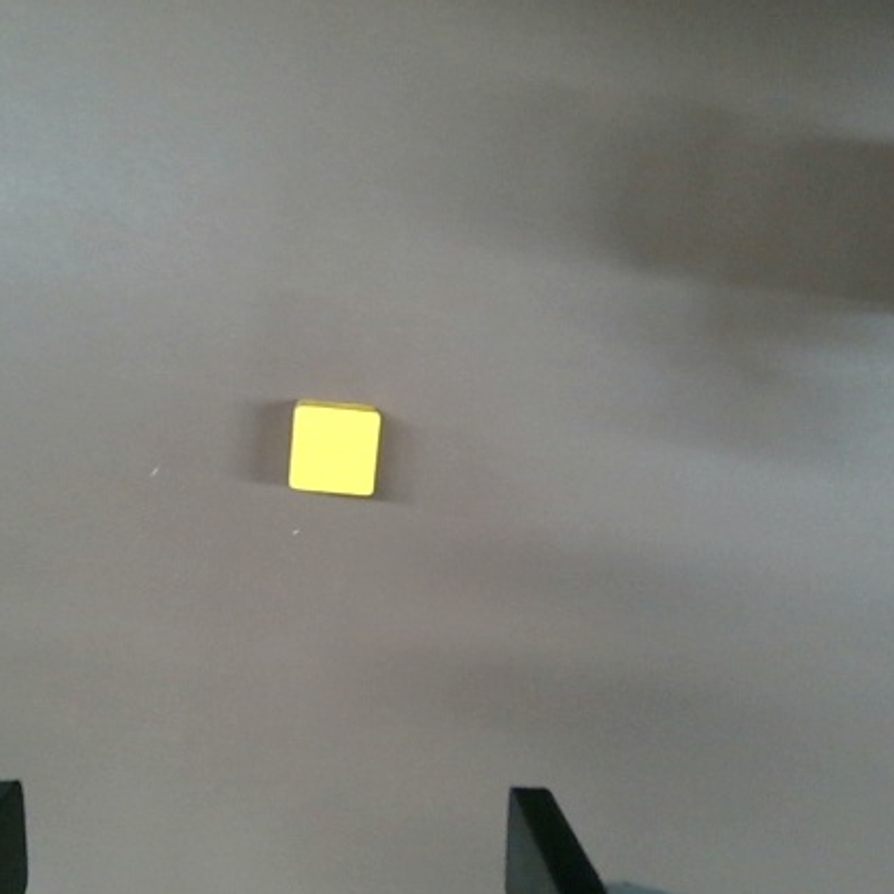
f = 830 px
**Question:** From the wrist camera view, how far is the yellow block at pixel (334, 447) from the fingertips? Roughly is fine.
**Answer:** 0.33 meters

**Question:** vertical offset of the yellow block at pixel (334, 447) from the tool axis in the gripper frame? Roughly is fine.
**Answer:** up: 0.06 meters

